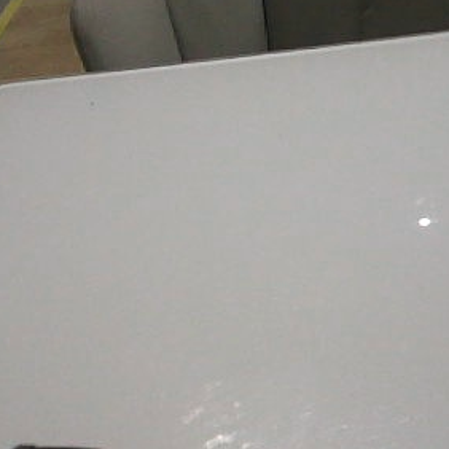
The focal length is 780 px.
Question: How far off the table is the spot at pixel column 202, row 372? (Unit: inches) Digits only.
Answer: 0.0

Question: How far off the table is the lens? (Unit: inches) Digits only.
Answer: 13.7

